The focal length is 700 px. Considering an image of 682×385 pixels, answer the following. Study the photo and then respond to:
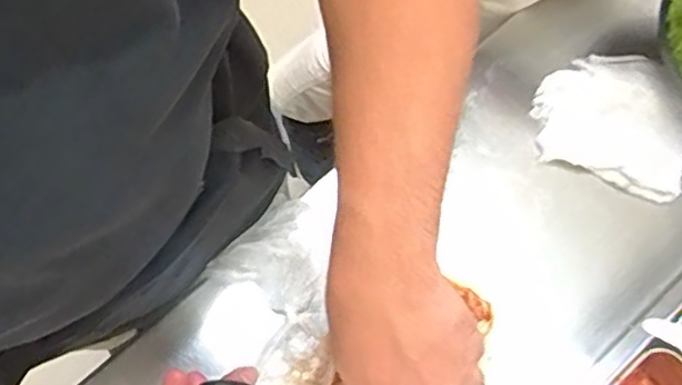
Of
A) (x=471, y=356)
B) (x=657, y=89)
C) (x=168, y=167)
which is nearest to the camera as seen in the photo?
(x=168, y=167)

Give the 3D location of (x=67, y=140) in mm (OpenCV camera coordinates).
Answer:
(-107, -20, 257)

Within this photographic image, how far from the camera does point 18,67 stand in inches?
8.88

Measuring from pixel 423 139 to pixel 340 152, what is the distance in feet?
0.133

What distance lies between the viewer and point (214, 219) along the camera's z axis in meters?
0.442

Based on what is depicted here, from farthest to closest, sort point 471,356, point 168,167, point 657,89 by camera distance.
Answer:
point 657,89, point 471,356, point 168,167

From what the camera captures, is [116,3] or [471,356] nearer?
[116,3]

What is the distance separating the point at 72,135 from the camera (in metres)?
0.258

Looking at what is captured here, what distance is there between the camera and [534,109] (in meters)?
0.675

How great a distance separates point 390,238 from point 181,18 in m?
0.148

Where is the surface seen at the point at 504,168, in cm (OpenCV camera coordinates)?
(13.9, -2.3, 65.6)

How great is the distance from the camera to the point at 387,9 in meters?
0.308

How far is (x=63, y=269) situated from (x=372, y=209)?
0.149 meters

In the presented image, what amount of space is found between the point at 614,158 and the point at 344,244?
37.0cm

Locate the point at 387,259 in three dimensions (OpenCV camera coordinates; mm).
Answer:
(20, 33, 357)

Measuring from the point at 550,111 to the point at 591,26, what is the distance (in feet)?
0.421

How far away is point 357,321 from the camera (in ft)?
1.241

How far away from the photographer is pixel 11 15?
0.689 ft

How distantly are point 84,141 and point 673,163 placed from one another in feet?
1.750

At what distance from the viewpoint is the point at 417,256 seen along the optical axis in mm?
361

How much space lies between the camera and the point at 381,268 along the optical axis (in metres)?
0.359

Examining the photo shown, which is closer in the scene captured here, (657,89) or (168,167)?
(168,167)
